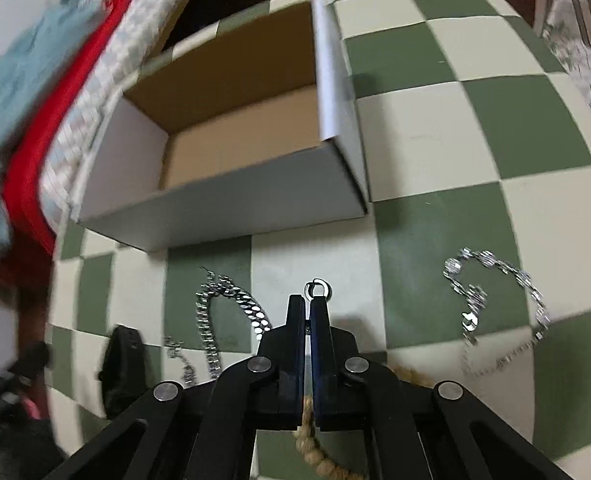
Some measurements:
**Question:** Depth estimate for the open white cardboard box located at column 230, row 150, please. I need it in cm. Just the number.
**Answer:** 21.5

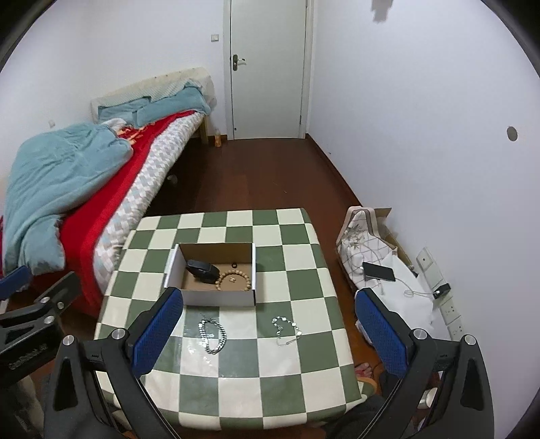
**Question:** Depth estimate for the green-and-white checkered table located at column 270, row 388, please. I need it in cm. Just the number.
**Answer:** 28.7

